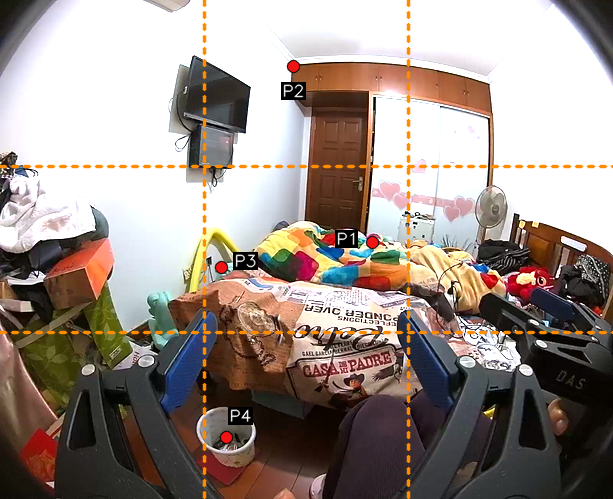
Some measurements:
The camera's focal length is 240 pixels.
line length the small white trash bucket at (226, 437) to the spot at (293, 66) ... 347 cm
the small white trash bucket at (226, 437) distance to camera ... 60 cm
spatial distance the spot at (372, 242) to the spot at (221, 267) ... 90 cm
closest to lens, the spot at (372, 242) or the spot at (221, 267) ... The spot at (221, 267)
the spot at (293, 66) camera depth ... 237 cm
